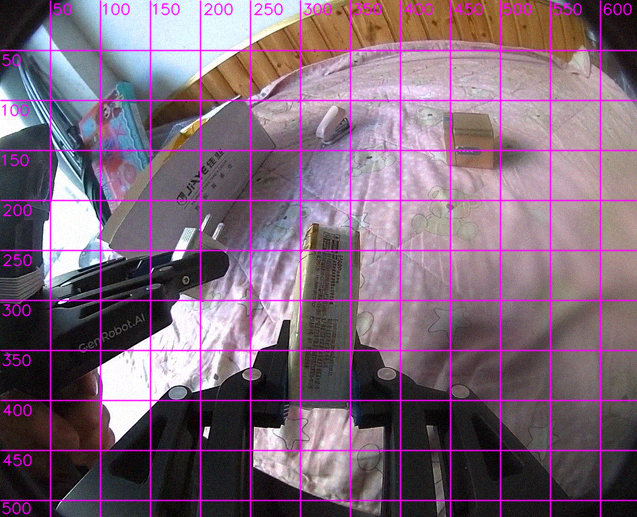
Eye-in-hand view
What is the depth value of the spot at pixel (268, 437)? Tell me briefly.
Looks like 14.9 centimeters.

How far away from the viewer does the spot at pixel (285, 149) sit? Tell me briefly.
I'd say 39.0 centimeters.

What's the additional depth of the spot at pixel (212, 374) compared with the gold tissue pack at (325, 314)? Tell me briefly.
11.0 centimeters.

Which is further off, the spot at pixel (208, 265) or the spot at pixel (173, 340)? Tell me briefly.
That would be the spot at pixel (173, 340).

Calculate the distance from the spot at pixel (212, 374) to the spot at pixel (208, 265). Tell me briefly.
I'd say 12.2 centimeters.

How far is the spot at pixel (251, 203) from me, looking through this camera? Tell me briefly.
It's roughly 33.5 centimeters from the lens.

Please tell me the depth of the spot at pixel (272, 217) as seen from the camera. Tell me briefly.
29.3 centimeters from the camera.

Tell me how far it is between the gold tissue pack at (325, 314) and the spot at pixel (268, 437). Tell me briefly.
That's roughly 13.3 centimeters.

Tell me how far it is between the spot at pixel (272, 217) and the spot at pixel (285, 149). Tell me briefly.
The distance is about 17.1 centimeters.

